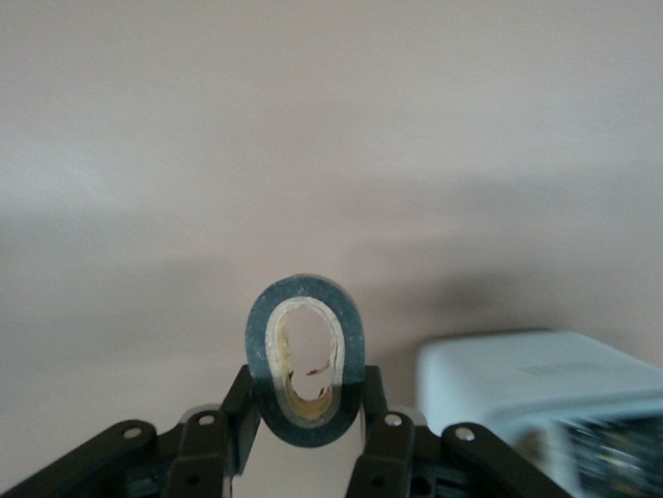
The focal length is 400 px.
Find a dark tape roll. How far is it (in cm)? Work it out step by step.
Position in the image: (305, 422)
Edges: (305, 275), (305, 446)
Apparent size = 446 - 275 = 171 px
Actual size ≈ 6.3 cm
Depth = focal length × actual size / apparent size = 400 × 6.3 / 171 = 14.7 cm
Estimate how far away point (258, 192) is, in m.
0.293
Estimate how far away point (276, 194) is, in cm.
29.5
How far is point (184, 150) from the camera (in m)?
0.283
